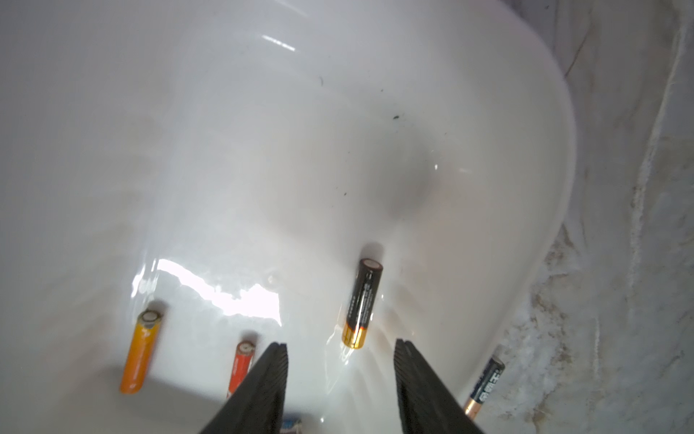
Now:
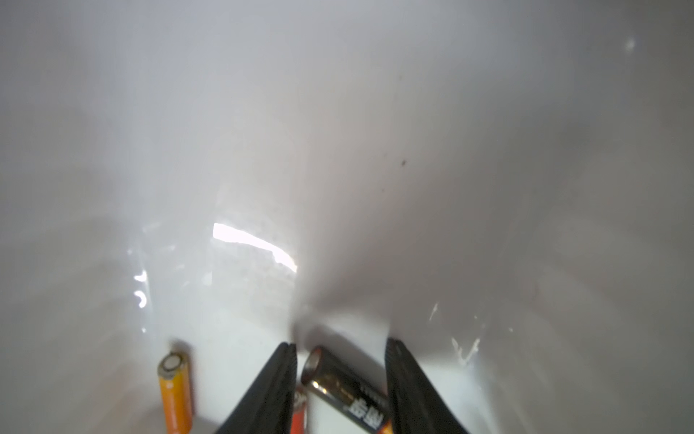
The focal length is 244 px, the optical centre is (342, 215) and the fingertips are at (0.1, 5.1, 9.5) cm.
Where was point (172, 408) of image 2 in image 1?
[140, 357]
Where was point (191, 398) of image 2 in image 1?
[150, 355]
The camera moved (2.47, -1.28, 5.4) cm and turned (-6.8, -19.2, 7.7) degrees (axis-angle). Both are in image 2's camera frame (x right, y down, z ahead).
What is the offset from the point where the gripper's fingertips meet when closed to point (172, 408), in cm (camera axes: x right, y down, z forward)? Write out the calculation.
Match in image 1: (140, 357)
Lens distortion: small
Corrected for the turn = (140, 357) rotated by (6.8, 19.2, -7.7) degrees = (271, 316)
Parallax in x = 271 − 172 = 99 px
Pixels from centre = 271 − 342 = -71 px
Depth = (focal length × move right − pixels from centre × move ahead) / parallax = (244 × 2.47 − (-71) × 5.4) / 99 = (602.68 − (-383.4)) / 99 = 986.08 / 99 = 10.0 cm
Right of the camera ≈ -6.9 cm
Down from the camera ≈ 7.4 cm
From the fingertips = (right, down, depth) − fingertips = (-6.9, 7.4, 10.0) − (0.1, 5.1, 9.5) = (-7.0, 2.3, 0.5) cm
Between the fingers? no
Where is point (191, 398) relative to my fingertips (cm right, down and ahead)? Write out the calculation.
Match in image 1: (150, 355)
Lens distortion: small
Corrected for the turn = (150, 355) rotated by (6.8, 19.2, -7.7) degrees = (278, 315)
Parallax in x = 278 − 191 = 87 px
Pixels from centre = 278 − 342 = -64 px
Depth = (focal length × move right − pixels from centre × move ahead) / parallax = (244 × 2.47 − (-64) × 5.4) / 87 = (602.68 − (-345.6)) / 87 = 948.28 / 87 = 10.9 cm
Right of the camera ≈ -6.8 cm
Down from the camera ≈ 7.6 cm
From the fingertips = (right, down, depth) − fingertips = (-6.8, 7.6, 10.9) − (0.1, 5.1, 9.5) = (-6.9, 2.5, 1.4) cm
Between the fingers? no
